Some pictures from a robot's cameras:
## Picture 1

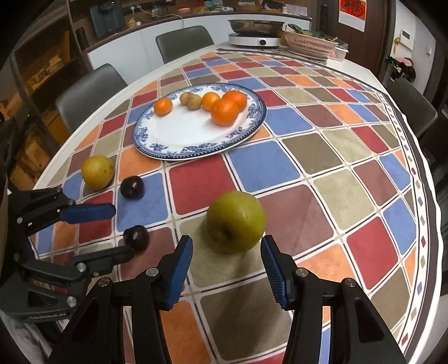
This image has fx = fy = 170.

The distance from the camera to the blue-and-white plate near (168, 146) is 21.9cm.
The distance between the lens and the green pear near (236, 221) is 11.9cm.
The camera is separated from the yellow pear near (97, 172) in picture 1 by 17.4cm.
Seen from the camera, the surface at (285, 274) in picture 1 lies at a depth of 7.5cm.
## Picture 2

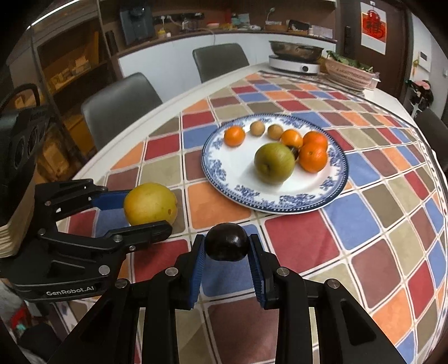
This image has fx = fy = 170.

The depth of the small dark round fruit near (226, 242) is 10.3cm.
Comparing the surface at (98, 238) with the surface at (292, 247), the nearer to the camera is the surface at (98, 238).
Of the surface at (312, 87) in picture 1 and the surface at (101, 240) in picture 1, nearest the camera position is the surface at (101, 240) in picture 1.
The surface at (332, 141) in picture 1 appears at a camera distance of 21.6cm.
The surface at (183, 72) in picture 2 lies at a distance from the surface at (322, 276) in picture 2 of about 127.3cm.
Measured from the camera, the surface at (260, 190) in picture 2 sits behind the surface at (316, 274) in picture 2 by 6.1cm.
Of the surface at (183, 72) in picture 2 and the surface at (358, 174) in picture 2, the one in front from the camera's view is the surface at (358, 174) in picture 2.
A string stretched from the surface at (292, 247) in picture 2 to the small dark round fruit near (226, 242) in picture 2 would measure 9.3cm.
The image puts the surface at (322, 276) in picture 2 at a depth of 13.6cm.
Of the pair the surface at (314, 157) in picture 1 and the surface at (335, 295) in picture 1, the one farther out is the surface at (314, 157) in picture 1.
